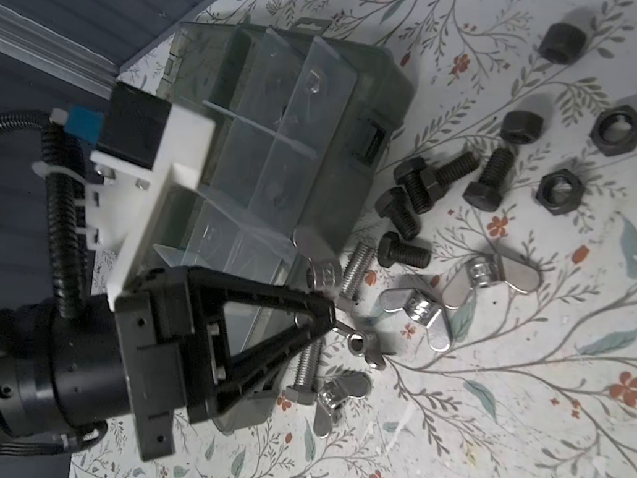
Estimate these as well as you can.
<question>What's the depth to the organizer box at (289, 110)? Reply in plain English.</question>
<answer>The organizer box at (289, 110) is at a depth of 32.8 centimeters.</answer>
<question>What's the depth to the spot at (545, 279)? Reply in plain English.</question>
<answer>The spot at (545, 279) is at a depth of 24.2 centimeters.</answer>
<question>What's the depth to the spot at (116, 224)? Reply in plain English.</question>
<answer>The spot at (116, 224) is at a depth of 19.1 centimeters.</answer>
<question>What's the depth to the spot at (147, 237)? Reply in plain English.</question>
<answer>The spot at (147, 237) is at a depth of 18.3 centimeters.</answer>
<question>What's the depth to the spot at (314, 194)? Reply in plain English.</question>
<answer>The spot at (314, 194) is at a depth of 30.8 centimeters.</answer>
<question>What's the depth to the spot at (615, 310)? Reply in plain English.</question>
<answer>The spot at (615, 310) is at a depth of 21.7 centimeters.</answer>
